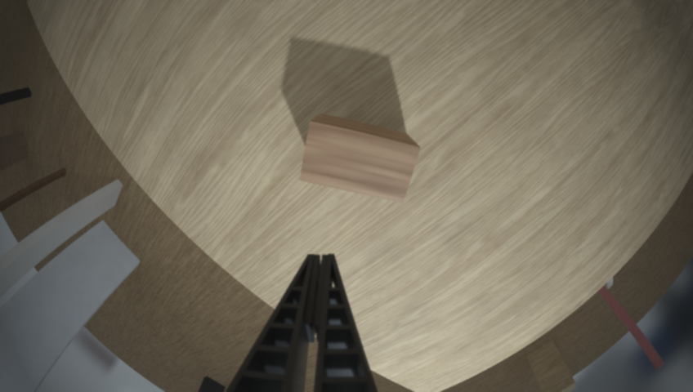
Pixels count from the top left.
What's the camera depth reading for the block @ (x=359, y=158)? No need to be exact. Spell it out. Answer: Fifteen centimetres.
Could you estimate how far point (x=342, y=70) is from the camera? No need to be exact. Spell it out. Answer: Seventeen centimetres.
Tell me which of point (x=410, y=211) and point (x=431, y=382) is more distant from the lens. Answer: Point (x=431, y=382).
What's the camera's distance to point (x=460, y=149)? No need to be exact. Spell it out. Answer: Eighteen centimetres.
From the camera, how far is point (x=149, y=1)? No need to be exact. Spell it out. Answer: Fourteen centimetres.
